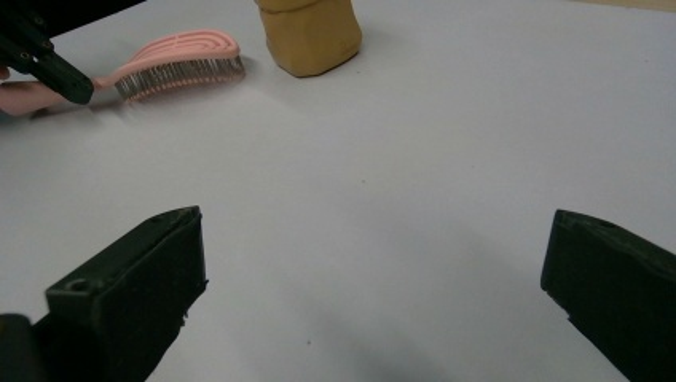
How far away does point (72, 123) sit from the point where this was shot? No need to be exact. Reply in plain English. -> The camera sees point (72, 123) at a depth of 33 centimeters.
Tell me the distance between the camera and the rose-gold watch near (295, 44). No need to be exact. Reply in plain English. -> I'd need a view that shows the rose-gold watch, and this one doesn't.
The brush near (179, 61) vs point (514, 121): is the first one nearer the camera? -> no
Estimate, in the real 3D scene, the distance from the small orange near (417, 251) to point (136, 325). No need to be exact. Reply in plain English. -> The camera can't see the small orange from here.
